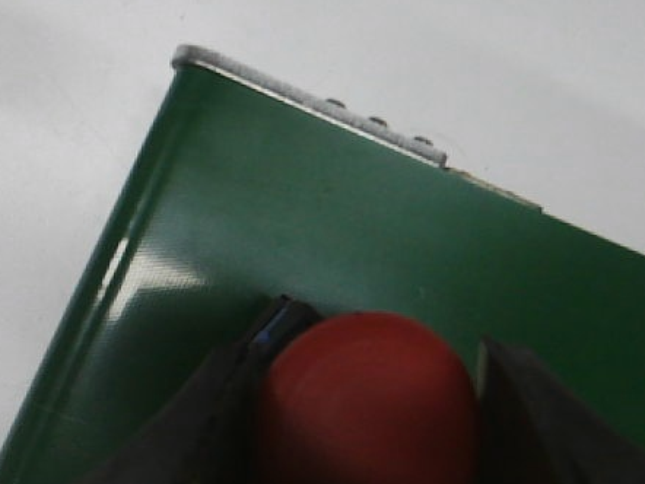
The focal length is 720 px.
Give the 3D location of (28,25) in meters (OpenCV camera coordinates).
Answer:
(-0.103, -0.076, 0.261)

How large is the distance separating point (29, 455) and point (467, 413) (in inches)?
4.71

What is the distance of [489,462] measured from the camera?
101mm

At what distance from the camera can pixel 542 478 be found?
0.079 m

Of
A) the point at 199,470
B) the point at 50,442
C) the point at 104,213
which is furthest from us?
the point at 104,213

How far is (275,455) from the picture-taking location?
0.107 meters

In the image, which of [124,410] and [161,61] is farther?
[161,61]

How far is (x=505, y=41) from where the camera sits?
0.293 metres

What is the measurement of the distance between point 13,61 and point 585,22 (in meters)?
0.225

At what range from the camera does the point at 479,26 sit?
292mm

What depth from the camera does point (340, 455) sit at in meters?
0.104

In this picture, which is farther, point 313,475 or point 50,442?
point 50,442

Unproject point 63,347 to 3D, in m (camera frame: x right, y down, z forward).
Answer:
(-0.065, 0.027, 0.188)

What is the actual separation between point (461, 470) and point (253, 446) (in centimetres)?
3.1

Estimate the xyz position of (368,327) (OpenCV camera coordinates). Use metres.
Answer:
(0.007, 0.014, 0.116)

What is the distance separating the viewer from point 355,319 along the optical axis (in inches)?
4.67

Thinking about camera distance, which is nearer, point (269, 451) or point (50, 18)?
point (269, 451)

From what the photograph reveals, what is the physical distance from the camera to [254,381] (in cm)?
10.7

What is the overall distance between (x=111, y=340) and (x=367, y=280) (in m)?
0.068

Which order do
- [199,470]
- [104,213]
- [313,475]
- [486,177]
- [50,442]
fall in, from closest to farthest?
[199,470] < [313,475] < [50,442] < [104,213] < [486,177]

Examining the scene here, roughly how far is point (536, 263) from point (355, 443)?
120 mm

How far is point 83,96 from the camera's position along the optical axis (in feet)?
0.859

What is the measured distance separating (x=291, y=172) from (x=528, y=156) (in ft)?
0.428
